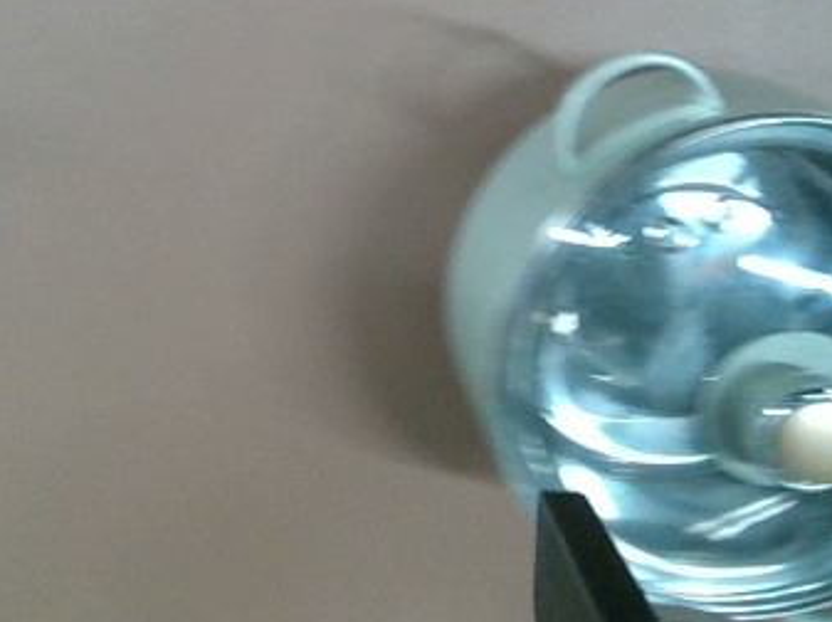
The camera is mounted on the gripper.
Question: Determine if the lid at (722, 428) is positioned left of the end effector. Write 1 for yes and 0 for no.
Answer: 0

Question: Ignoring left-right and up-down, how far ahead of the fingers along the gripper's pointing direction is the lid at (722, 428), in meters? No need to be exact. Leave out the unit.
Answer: 0.22

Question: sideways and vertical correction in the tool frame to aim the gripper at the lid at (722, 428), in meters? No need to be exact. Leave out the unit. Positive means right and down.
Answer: (0.17, 0.06)

